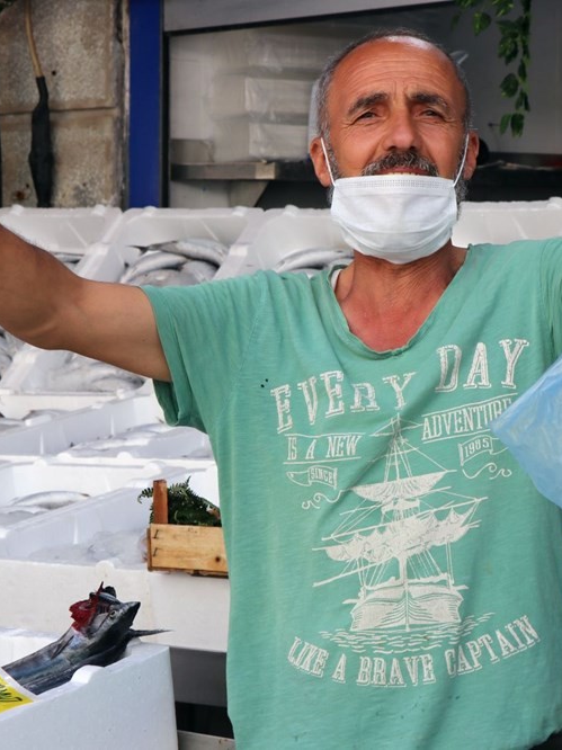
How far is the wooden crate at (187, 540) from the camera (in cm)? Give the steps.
Edge pixels: (165, 480), (166, 572)
Real size ≈ 21.0 cm
Apparent size = √((166 − 165)² + (572 − 480)²) = 92 px
Focal length ≈ 1390 px
Distance from the camera = focal length × real size ÷ apparent size = 1390 × 21.0 ÷ 92 = 317.3 cm
